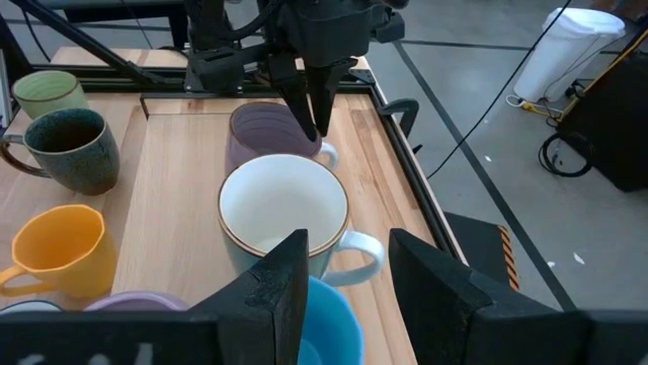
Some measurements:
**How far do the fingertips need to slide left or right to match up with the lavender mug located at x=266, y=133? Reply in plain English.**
2.6 inches left or so.

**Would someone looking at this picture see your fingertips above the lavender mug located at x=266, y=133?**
No.

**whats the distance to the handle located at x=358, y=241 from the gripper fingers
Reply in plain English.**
5.3 inches in a straight line.

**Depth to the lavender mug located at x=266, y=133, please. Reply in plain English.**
13.1 inches.

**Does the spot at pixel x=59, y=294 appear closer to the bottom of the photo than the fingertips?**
Yes.

